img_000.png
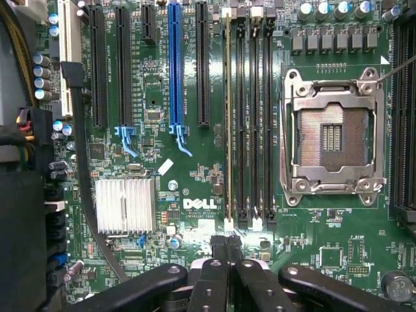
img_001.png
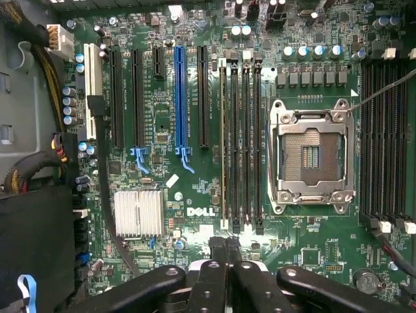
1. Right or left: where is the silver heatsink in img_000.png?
left
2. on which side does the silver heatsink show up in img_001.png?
left
